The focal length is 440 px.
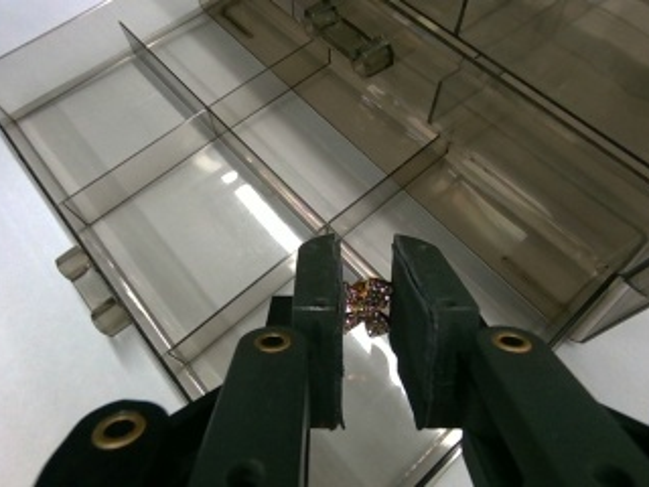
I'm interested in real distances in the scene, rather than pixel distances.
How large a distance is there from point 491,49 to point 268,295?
102 mm

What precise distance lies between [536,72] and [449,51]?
0.084ft

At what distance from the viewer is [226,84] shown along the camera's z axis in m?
0.207

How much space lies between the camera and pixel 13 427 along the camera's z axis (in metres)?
0.139

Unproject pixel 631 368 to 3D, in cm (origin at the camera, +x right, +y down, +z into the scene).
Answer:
(10.1, 4.1, 14.3)

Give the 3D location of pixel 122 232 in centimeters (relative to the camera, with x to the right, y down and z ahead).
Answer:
(-7.8, -0.4, 17.1)

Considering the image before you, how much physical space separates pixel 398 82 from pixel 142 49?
141mm

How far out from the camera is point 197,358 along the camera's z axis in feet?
0.485

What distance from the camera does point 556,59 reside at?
0.316 ft

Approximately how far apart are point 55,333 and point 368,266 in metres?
0.112

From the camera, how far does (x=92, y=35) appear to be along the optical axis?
19.8 centimetres

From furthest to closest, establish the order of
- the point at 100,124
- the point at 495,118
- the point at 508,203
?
the point at 100,124, the point at 508,203, the point at 495,118

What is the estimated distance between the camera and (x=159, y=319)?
0.507ft

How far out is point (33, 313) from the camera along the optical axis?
0.156m

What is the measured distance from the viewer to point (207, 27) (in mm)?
225

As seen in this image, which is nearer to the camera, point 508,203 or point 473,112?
point 473,112

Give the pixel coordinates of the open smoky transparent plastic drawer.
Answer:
[232,191]

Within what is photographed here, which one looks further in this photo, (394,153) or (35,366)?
(394,153)
